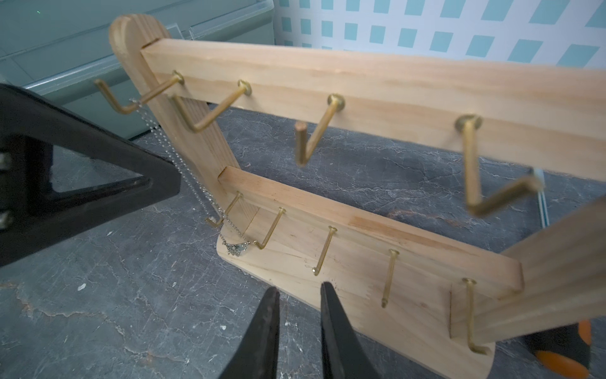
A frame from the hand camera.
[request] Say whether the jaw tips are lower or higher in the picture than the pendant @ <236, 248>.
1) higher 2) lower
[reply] 2
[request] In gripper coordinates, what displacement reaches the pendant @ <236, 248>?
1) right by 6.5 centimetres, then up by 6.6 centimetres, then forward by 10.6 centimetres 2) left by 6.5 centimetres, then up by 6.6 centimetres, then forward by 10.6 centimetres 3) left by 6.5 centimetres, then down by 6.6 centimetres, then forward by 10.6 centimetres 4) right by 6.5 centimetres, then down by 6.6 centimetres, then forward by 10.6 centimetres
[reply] 3
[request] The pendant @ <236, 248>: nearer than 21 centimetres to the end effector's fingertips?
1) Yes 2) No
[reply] 1
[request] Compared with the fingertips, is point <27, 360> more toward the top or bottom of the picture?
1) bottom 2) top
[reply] 1
